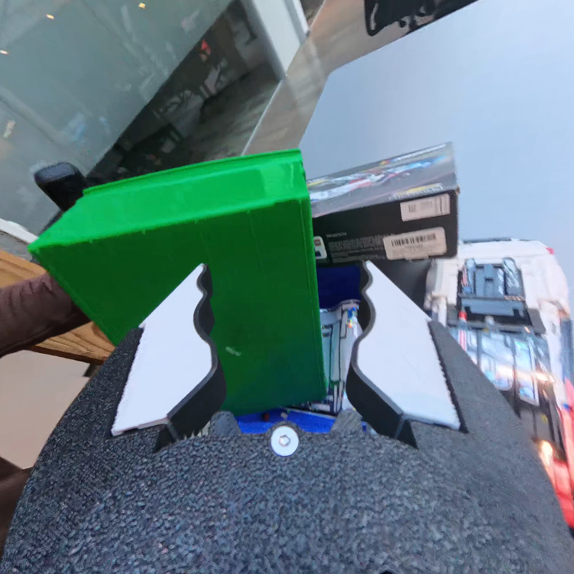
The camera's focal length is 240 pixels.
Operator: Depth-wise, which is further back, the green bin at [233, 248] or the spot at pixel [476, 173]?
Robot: The spot at pixel [476, 173].
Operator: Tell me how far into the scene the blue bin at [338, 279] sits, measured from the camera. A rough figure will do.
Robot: Approximately 36 centimeters.
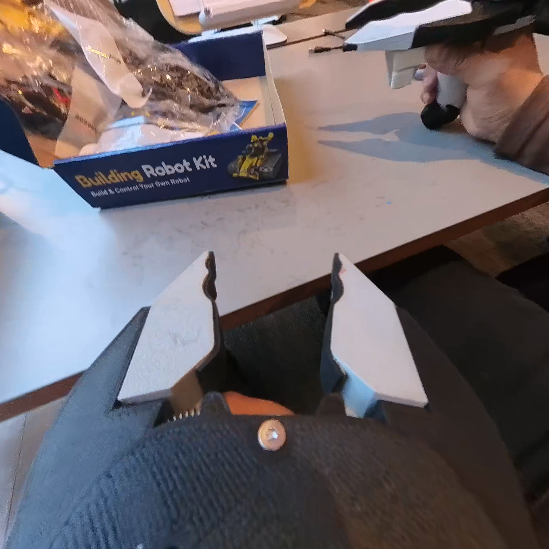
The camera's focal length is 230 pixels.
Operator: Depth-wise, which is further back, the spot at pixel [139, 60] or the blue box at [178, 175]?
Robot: The spot at pixel [139, 60].
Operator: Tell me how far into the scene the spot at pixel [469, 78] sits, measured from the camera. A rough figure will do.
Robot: Approximately 23 centimeters.
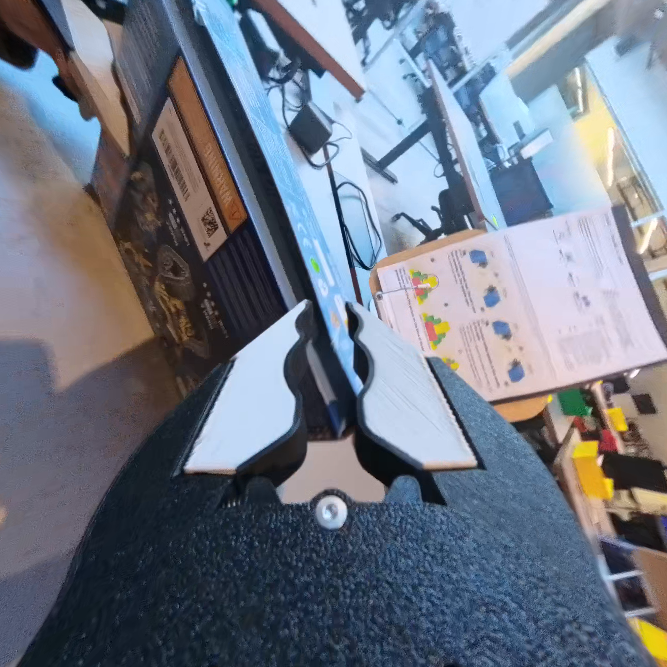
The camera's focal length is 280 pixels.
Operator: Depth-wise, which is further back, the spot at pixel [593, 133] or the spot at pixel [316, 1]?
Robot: The spot at pixel [593, 133].
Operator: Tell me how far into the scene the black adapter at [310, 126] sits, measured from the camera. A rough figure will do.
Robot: Approximately 59 centimeters.
